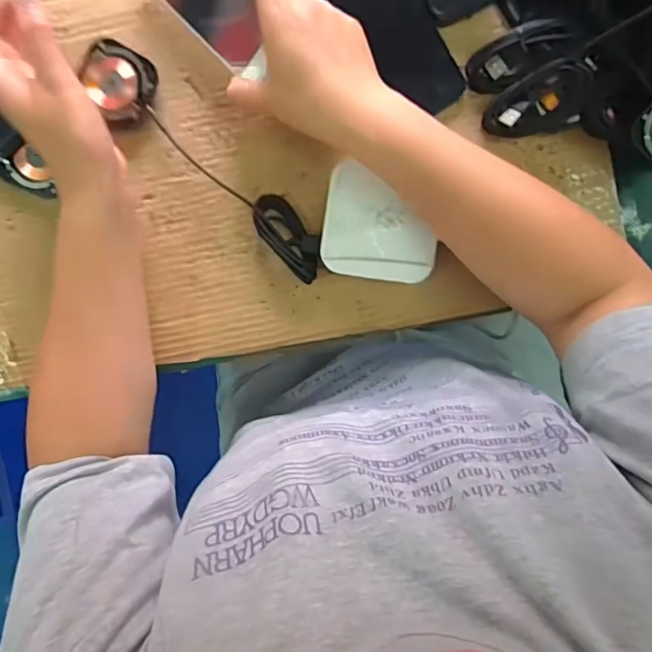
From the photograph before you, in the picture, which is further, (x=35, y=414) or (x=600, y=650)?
(x=35, y=414)

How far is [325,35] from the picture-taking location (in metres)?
0.32

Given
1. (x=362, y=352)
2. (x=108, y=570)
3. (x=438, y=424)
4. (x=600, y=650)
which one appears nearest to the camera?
(x=600, y=650)

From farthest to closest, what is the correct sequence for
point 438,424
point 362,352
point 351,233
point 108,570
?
1. point 362,352
2. point 351,233
3. point 438,424
4. point 108,570

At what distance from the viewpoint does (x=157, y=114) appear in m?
0.40

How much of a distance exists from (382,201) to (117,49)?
0.790 feet

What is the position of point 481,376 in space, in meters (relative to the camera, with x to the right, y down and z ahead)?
(0.119, 0.038, 0.379)

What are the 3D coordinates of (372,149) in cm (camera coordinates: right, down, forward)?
(3.2, -12.2, 34.0)

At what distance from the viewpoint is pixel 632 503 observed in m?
0.25

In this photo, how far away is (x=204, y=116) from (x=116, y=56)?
79mm

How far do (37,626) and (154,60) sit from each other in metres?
0.40

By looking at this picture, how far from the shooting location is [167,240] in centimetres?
40.7

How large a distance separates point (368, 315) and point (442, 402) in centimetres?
10.5

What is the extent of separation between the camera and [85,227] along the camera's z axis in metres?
0.33

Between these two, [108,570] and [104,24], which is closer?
[108,570]

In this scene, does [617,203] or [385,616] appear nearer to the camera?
[385,616]

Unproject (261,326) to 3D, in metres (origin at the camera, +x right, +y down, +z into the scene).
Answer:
(-0.054, 0.000, 0.417)

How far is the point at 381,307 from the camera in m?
0.42

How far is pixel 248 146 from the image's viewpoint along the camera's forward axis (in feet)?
1.33

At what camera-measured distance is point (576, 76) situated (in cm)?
37.1

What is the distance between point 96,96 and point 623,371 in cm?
42.0

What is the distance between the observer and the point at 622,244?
341 mm

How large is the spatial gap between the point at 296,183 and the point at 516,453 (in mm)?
261
